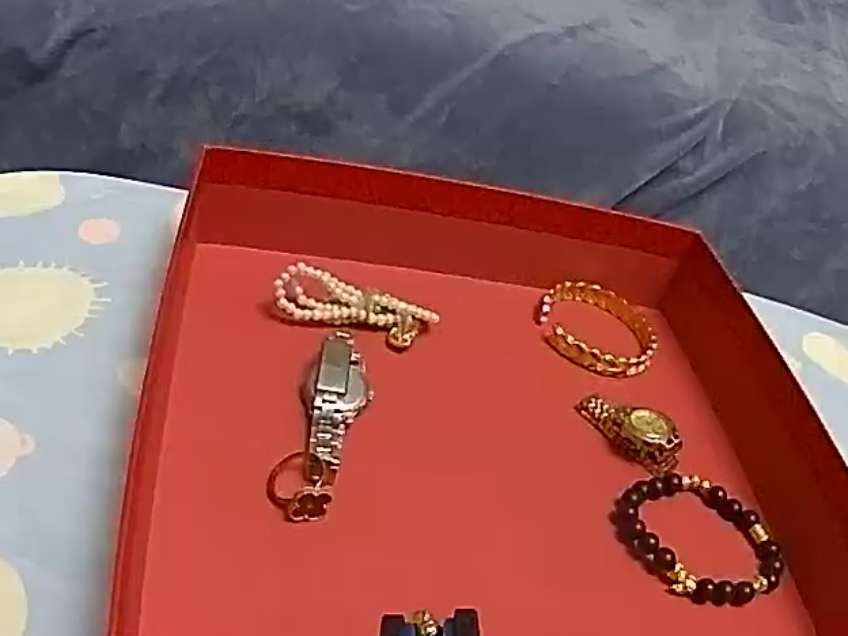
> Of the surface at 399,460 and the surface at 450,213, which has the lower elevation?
surface at 399,460
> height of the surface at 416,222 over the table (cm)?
2.4
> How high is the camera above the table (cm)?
20.8
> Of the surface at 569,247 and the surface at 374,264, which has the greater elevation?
surface at 569,247
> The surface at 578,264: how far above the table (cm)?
1.8
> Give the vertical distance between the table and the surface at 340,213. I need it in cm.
2.2
